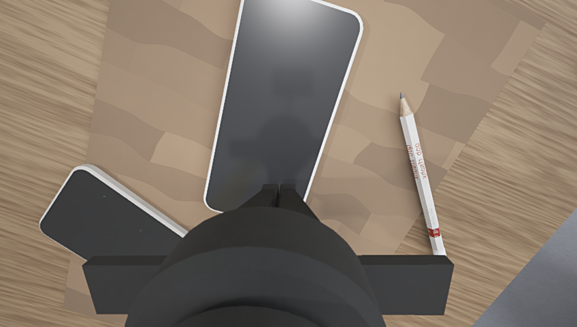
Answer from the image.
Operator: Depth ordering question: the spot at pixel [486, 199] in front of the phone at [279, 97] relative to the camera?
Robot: No
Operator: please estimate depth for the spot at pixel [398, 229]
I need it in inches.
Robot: About 7.7 in
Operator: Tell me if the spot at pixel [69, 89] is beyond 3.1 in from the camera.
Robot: Yes
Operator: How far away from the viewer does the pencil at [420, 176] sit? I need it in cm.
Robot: About 17.3 cm
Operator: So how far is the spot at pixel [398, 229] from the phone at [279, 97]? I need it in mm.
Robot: About 141 mm
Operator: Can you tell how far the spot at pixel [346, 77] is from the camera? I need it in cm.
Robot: About 15.4 cm
